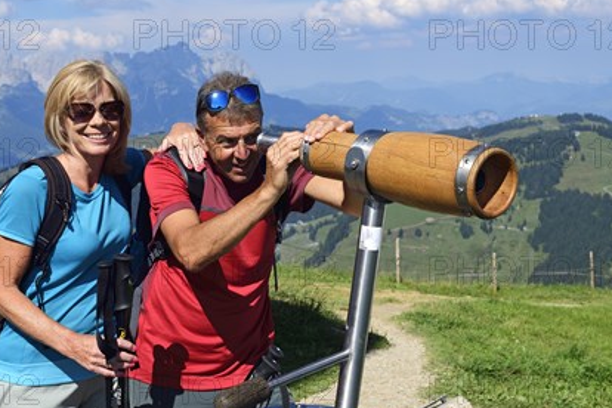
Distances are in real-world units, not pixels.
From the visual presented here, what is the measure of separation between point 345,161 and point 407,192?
21 cm

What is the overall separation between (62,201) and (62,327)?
43 centimetres

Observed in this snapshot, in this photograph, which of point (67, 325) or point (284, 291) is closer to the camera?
point (67, 325)

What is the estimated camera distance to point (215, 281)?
10.5 ft

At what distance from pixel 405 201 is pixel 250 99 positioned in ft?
2.77

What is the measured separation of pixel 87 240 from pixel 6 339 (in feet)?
1.54

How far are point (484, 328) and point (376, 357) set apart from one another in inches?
98.9

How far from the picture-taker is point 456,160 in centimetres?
221

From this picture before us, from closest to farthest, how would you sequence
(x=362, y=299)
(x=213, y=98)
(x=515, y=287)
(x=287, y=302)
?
(x=362, y=299)
(x=213, y=98)
(x=287, y=302)
(x=515, y=287)

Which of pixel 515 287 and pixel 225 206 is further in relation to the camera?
pixel 515 287

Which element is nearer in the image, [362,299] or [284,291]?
[362,299]

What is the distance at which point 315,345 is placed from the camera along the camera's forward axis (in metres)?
12.2

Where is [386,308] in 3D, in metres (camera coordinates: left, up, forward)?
(-1.38, -1.79, 16.40)

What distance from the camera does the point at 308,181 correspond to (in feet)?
11.0

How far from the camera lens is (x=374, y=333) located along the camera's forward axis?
1362cm

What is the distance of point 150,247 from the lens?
3257mm

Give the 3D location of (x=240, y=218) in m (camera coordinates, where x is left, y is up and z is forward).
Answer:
(0.18, -0.04, 2.63)

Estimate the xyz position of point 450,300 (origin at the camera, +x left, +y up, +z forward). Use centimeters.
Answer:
(-269, -181, 1783)

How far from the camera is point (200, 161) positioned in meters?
3.19

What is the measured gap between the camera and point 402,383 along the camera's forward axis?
423 inches

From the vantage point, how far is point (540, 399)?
9.44 m

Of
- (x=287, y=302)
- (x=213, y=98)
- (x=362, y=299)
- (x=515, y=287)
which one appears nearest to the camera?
(x=362, y=299)

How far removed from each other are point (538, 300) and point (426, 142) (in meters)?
19.0
